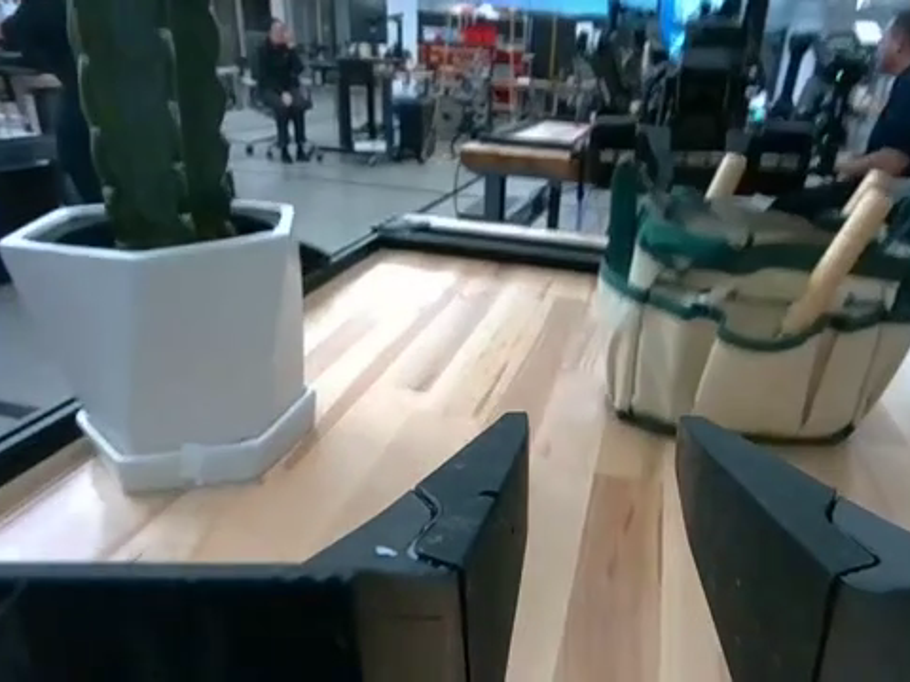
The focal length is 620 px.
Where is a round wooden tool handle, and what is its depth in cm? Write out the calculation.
Position in the image: (867, 218)
Opposite edges: (791, 332), (883, 193)
Size in pixels = sqrt((883 - 791)**2 + (332 - 193)**2) = 167 px
True size ~ 9.5 cm
Distance from the camera = focal length * true size / size in pixels = 620 * 9.5 / 167 = 35.3 cm
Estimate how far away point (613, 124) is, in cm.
53.6
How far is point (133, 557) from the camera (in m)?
0.300
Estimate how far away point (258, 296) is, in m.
0.335
